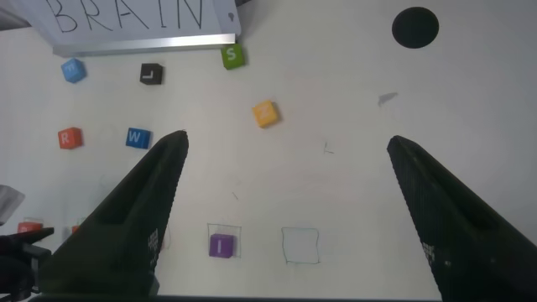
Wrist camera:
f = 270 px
Give me the width of the block located at column 73, row 70, please. 0.035 m
